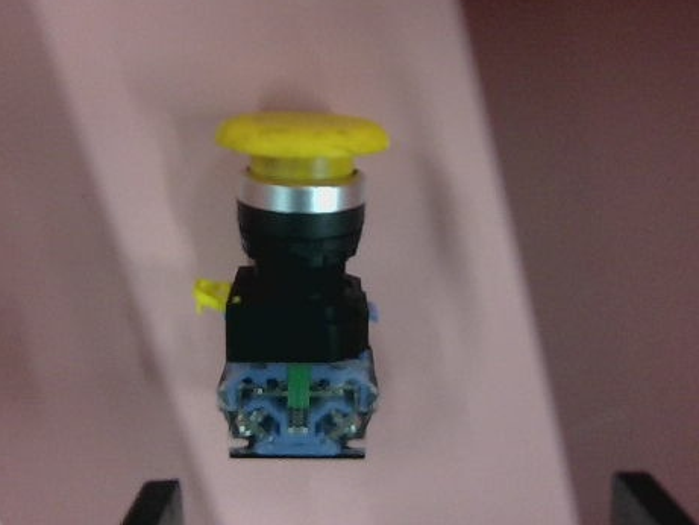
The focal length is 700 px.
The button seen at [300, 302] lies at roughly 15.5 centimetres from the camera.
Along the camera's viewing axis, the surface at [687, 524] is 12.4 centimetres out.
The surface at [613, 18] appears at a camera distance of 17.2 centimetres.
